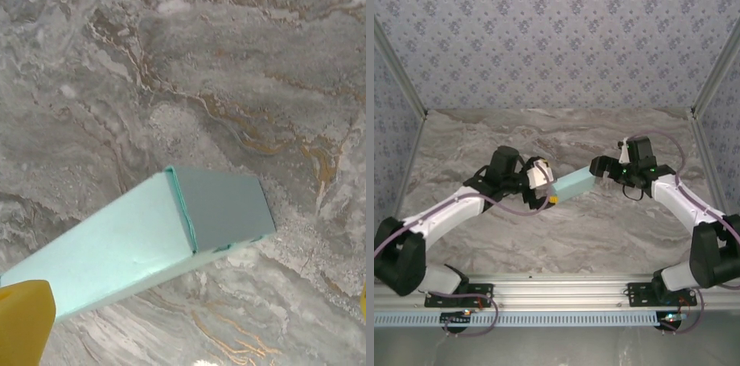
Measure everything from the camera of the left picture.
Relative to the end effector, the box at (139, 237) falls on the left.
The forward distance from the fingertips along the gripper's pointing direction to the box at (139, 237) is 48 mm.
